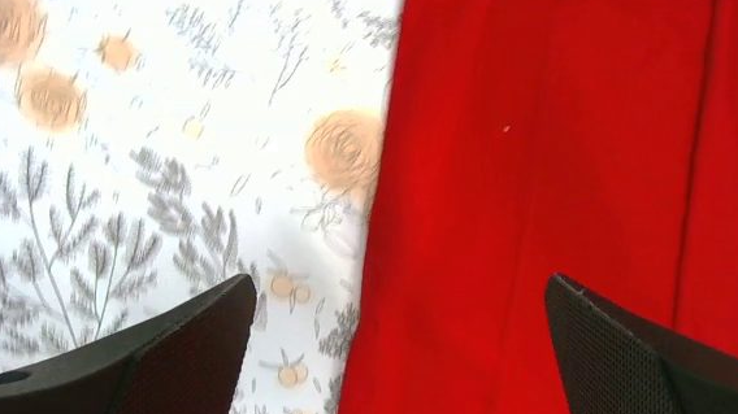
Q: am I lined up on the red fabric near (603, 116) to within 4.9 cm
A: no
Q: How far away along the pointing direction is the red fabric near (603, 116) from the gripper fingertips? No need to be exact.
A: Approximately 14 cm.
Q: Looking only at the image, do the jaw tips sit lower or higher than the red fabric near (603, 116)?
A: Lower.
